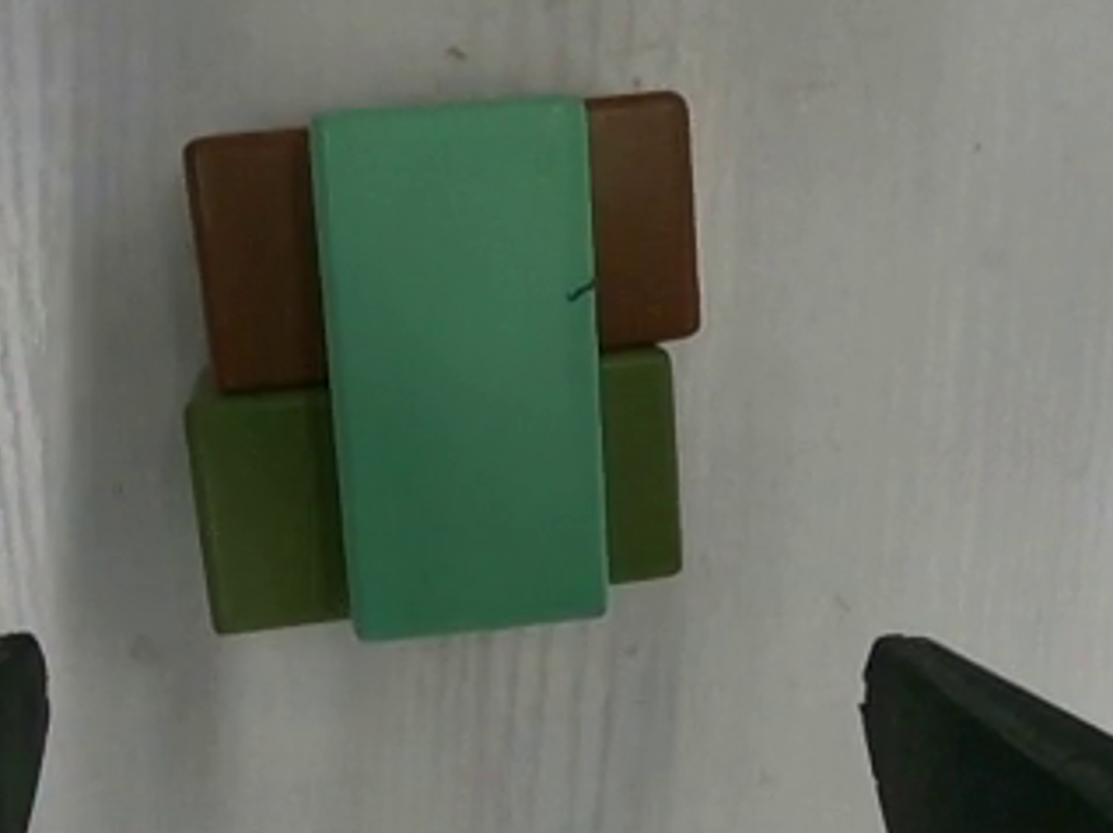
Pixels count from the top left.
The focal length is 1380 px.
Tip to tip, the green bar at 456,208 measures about 5.8 centimeters.
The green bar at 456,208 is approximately 2.9 centimeters in width.
